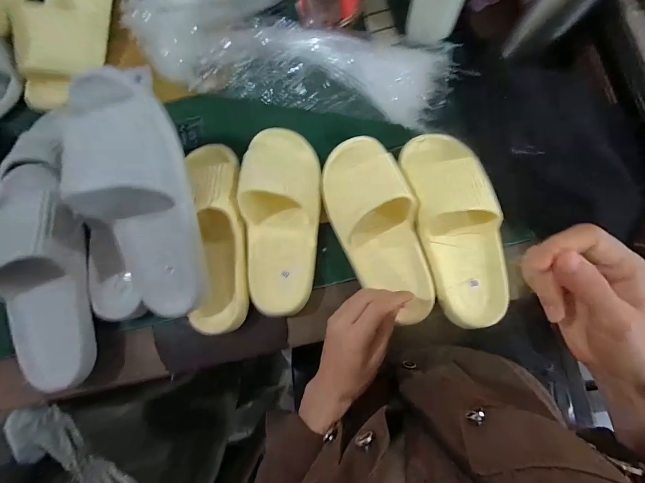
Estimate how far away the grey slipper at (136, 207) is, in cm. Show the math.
Edge pixels: (105, 66), (156, 314)
Real size across the line of sight ≈ 27.6 cm
Apparent size = √((156 - 105)² + (314 - 66)²) = 253 px
Focal length ≈ 310 px
Depth = focal length · real size / apparent size = 310 · 27.6 / 253 = 33.8 cm
